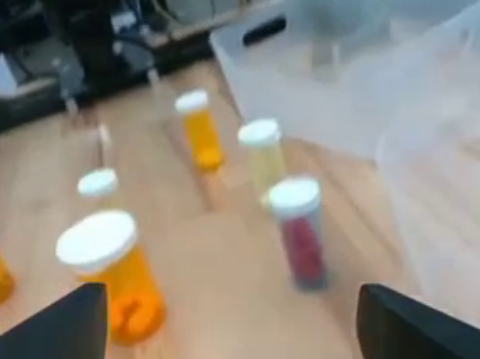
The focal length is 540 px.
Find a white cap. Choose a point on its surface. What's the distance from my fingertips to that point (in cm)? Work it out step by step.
Where the fingertips would meet: at (242, 302), depth ≈ 10.9 cm
White cap: at (96, 242), depth ≈ 28.5 cm
Ahead = object depth − fingertip depth = 28.5 − 10.9 = 17.6 cm
Right of the fingertips ≈ -5.9 cm
Down from the fingertips ≈ -0.2 cm
Straight-line distance = √(ahead² + right² + down²) = √(17.6² + (-5.9)² + (-0.2)²) = 18.6 cm
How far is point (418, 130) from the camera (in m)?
0.386
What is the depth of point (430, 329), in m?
0.082
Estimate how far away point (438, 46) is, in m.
0.361
